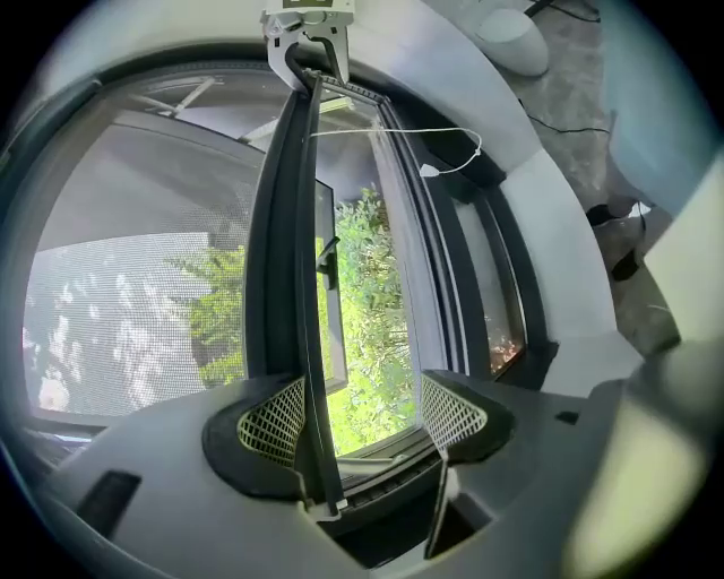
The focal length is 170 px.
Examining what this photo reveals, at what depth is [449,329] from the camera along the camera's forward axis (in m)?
0.181

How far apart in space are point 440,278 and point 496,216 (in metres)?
0.715

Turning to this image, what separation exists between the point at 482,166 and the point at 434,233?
68.7cm

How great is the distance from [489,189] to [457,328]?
0.835 metres

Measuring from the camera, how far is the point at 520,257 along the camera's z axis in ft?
1.791

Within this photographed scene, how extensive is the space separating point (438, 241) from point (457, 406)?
0.627ft

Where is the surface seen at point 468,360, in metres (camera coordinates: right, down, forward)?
(0.116, 0.077, 0.163)

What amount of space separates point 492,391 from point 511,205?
896 mm

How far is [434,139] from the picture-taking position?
0.429 m

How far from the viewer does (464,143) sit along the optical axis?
435 millimetres

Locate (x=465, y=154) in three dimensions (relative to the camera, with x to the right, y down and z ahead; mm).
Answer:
(376, -502, 476)

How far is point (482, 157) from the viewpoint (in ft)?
1.643

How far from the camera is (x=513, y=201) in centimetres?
56.2

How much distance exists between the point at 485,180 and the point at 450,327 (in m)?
0.820

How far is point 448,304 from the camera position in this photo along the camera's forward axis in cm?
18.5

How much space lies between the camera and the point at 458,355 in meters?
0.170

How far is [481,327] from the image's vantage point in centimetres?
19.9

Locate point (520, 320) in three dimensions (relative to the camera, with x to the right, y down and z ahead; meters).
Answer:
(0.633, 0.122, 0.539)
